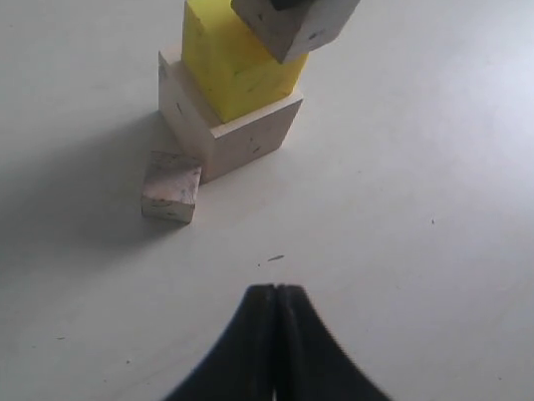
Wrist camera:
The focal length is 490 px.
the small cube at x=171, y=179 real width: 0.038 metres
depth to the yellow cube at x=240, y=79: 0.302 metres
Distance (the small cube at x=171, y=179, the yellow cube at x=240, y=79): 0.100 metres
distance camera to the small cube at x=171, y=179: 0.361 metres
